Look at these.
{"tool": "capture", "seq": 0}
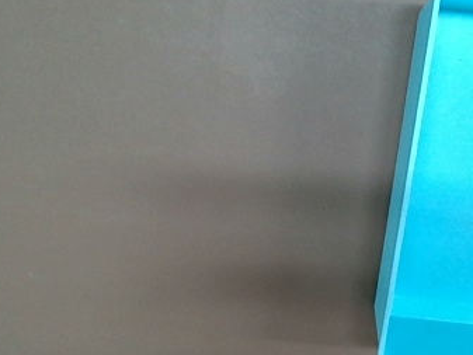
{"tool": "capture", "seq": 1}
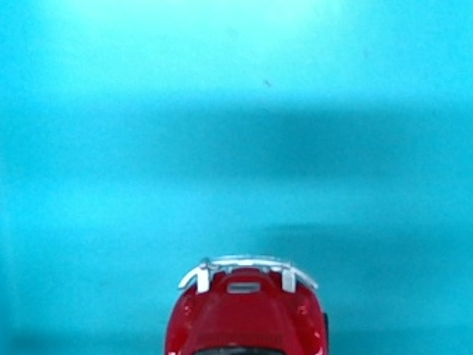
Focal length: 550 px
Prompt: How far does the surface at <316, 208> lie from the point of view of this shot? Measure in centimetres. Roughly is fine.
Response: 23

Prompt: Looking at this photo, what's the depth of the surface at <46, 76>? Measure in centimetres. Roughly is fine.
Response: 22

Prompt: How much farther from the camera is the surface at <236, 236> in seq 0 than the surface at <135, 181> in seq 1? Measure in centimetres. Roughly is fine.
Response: 31

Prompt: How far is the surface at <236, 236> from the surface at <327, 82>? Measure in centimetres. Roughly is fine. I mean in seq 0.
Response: 17

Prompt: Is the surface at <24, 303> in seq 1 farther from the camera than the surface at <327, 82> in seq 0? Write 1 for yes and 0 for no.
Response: 0

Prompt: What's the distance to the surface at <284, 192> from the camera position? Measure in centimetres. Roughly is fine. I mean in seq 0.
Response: 53

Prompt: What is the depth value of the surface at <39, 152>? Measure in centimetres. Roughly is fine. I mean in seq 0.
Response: 55

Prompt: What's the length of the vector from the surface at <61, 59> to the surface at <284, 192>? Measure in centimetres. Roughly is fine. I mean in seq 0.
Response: 24

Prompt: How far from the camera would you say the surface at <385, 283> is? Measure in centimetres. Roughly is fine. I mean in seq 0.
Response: 47

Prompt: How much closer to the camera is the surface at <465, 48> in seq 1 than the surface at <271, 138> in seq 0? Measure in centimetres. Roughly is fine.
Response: 30

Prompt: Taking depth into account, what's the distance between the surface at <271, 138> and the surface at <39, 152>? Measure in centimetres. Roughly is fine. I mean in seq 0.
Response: 23

